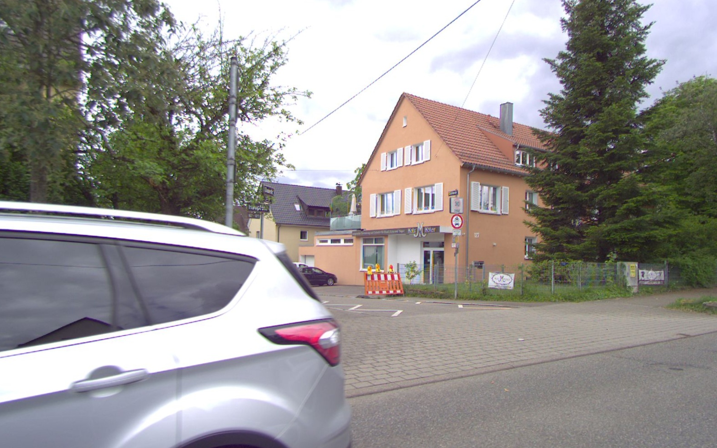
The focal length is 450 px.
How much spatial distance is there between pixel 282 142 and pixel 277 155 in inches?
67.5

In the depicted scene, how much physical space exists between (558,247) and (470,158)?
7.18 metres

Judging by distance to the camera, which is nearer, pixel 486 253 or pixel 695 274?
pixel 695 274

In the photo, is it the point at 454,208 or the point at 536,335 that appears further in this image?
the point at 454,208

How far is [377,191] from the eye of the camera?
3261 centimetres

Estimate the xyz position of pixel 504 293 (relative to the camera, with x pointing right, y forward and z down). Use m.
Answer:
(5.13, 16.07, 2.36)

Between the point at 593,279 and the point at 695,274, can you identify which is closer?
the point at 593,279

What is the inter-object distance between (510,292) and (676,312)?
198 inches

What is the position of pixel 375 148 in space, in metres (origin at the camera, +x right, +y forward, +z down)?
(1.20, 32.71, -5.19)

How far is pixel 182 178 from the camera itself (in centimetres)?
850

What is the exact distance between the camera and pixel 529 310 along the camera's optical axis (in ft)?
39.2

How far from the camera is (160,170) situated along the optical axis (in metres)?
7.67

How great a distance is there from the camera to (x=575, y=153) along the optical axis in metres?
20.2

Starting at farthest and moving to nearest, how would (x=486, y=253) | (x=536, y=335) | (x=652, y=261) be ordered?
(x=486, y=253) → (x=652, y=261) → (x=536, y=335)

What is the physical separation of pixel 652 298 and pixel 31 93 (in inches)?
661

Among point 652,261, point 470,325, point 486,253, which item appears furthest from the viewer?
point 486,253

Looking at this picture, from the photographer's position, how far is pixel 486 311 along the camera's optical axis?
37.9ft

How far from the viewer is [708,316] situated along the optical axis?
11.2 meters

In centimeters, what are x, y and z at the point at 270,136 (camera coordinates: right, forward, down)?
(-200, 1017, -190)

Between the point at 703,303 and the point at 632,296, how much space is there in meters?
2.41

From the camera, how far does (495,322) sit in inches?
381

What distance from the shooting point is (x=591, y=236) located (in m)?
19.5

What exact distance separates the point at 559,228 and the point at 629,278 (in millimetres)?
4112
